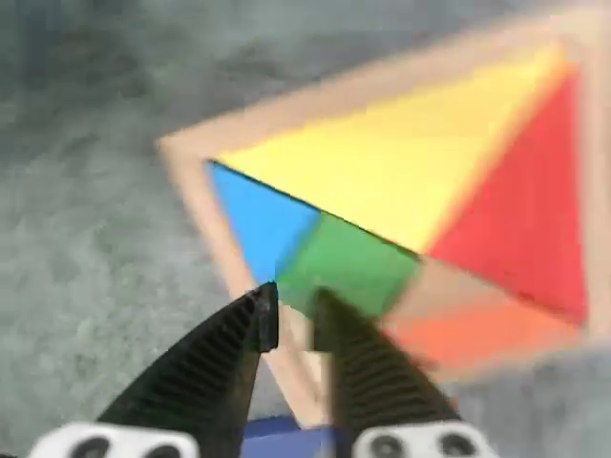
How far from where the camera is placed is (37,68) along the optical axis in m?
0.120

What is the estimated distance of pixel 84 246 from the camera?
0.465 ft

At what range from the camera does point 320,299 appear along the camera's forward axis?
4.84 inches

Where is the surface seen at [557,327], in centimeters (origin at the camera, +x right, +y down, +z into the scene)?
(9.2, 3.8, 15.7)

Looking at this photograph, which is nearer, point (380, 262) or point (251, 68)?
point (251, 68)

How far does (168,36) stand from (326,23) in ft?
0.143

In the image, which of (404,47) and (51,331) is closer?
(404,47)

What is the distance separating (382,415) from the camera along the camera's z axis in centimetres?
8.1

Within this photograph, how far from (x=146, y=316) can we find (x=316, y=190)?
0.077 m

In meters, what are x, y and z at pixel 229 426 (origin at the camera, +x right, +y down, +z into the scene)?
(-0.014, 0.039, 0.084)

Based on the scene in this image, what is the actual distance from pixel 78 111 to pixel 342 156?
0.077 meters

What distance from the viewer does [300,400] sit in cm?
16.4

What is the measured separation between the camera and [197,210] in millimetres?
136

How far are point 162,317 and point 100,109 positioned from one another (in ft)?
0.241

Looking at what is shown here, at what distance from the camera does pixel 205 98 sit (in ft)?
0.414

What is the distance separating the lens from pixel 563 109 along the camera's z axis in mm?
127

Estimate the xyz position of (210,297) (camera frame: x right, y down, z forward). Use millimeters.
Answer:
(-32, 26, 153)

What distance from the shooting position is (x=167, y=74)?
0.404 feet

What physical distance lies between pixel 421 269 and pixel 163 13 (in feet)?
0.360

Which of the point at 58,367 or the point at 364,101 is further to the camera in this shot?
the point at 58,367

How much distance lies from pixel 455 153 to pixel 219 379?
9.3cm
